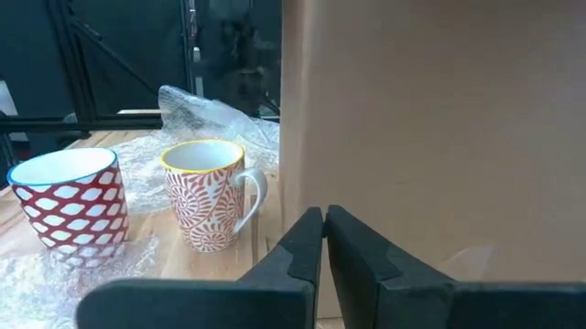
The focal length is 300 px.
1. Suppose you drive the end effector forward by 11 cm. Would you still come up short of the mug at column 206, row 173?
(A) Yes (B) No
(A) Yes
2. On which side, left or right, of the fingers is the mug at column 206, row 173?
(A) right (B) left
(B) left
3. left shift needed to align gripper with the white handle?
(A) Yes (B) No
(A) Yes
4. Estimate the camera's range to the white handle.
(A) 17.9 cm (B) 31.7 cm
(B) 31.7 cm
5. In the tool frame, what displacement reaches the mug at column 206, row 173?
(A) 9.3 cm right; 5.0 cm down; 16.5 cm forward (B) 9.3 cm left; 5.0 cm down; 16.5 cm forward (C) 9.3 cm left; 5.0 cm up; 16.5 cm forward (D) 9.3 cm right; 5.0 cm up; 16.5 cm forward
(B) 9.3 cm left; 5.0 cm down; 16.5 cm forward
